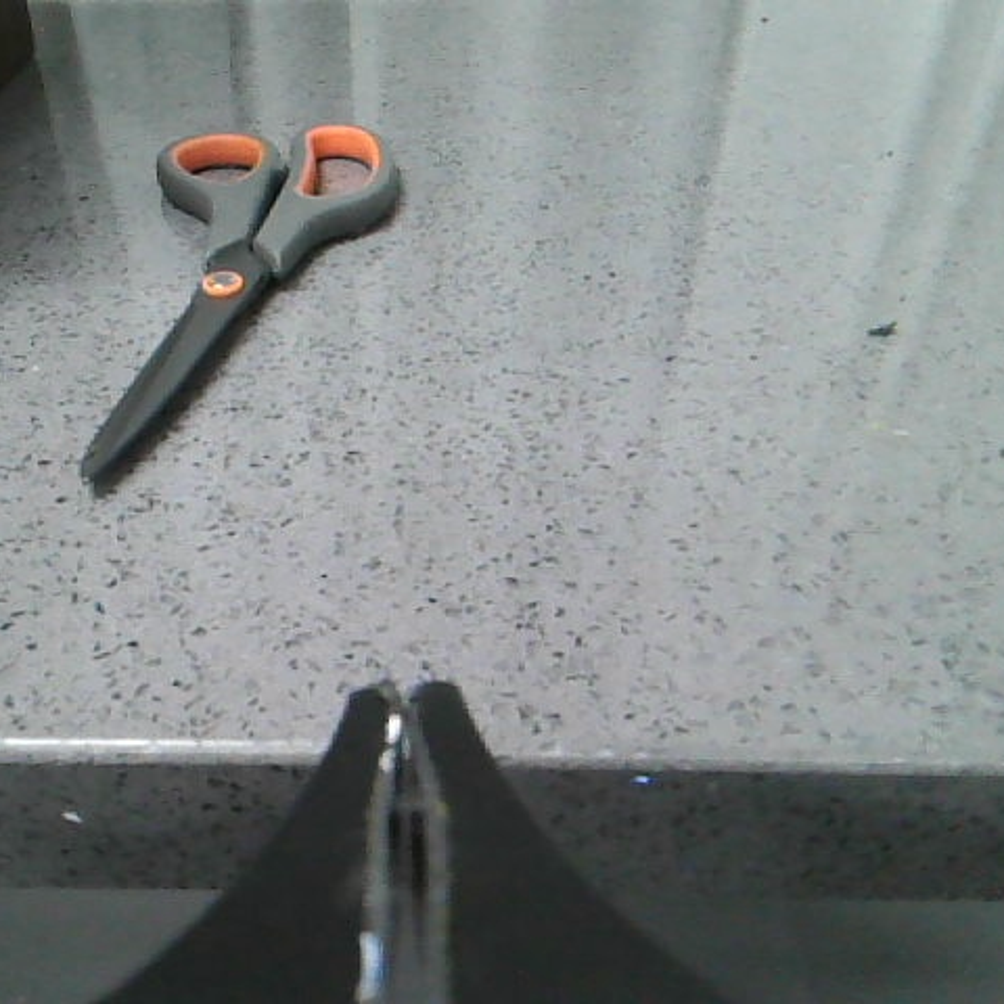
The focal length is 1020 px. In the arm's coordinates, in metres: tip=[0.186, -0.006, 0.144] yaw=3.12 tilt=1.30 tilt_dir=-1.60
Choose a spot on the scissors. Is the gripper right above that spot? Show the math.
Scissors: at (266, 210)
Where the gripper would land: (415, 939)
Error right in the picture: about -0.038 m
Error up in the picture: about 0.225 m
Picture right, in the arm's axes = (cos(yaw), sin(yaw)) = (cos(3.12), sin(3.12)) = (-1.000, 0.022)
Picture up, in the arm's axes = (-sin(yaw), cos(yaw)) = (-0.022, -1.000)
Move = error right * picture right + error up * picture up = -0.038 * (-1.000, 0.022) + 0.225 * (-0.022, -1.000) = (0.033, -0.226) m
Goal = tip + move = (0.186, -0.006) + (0.033, -0.226) = (0.219, -0.232) m
Distance to move = sqrt(0.033^2 + (-0.226)^2) = 0.228 m
Lined up (within 0.02 m)? 0.228 >= 0.02, so no
